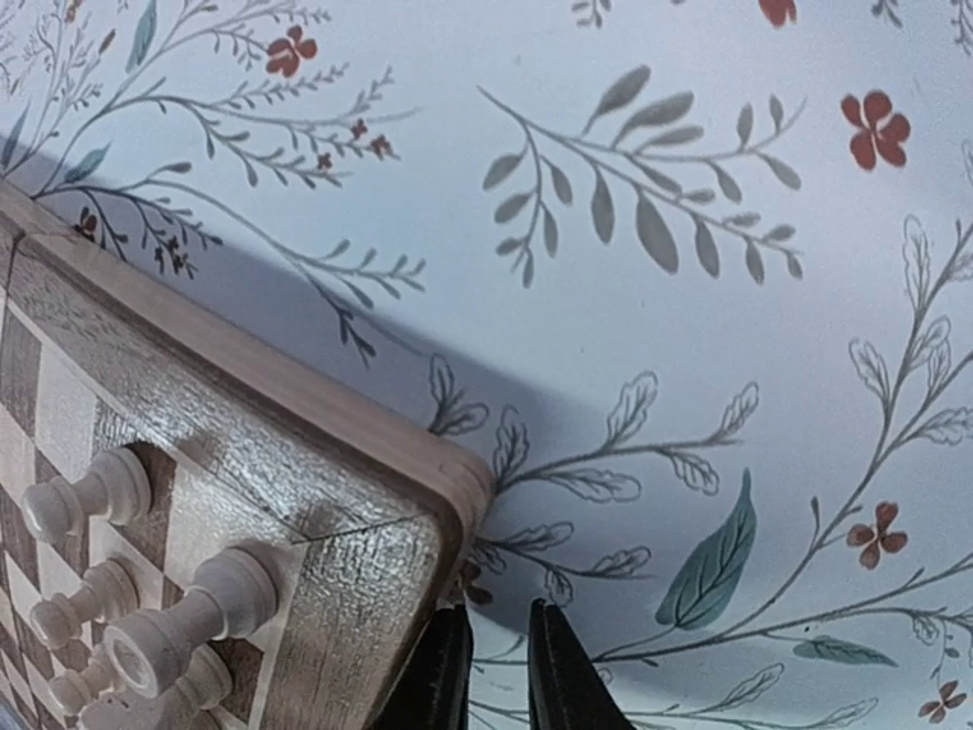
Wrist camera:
1. How far am I from the board @ (362, 508), measured at the fingertips?
A) 5.8 centimetres
B) 3.9 centimetres
B
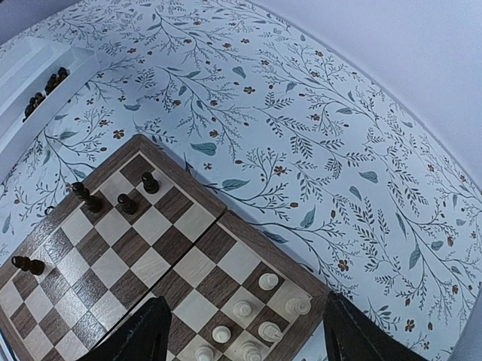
2. How far am I from the board @ (183, 250), measured at the fingertips?
A) 26.9 centimetres
B) 86.2 centimetres
C) 48.2 centimetres
D) 15.0 centimetres
D
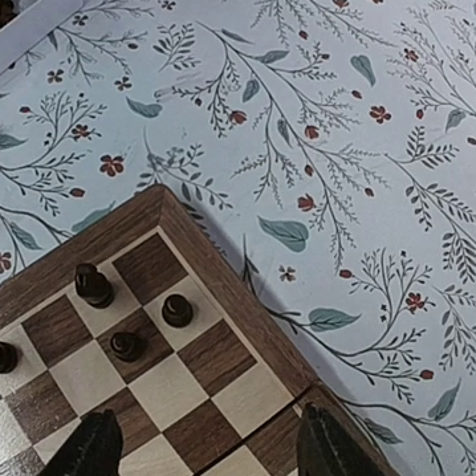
3. How far am I from the dark brown chessman @ (94, 288), measured at the fingertips?
A) 13.5 centimetres
B) 6.5 centimetres
C) 28.1 centimetres
A
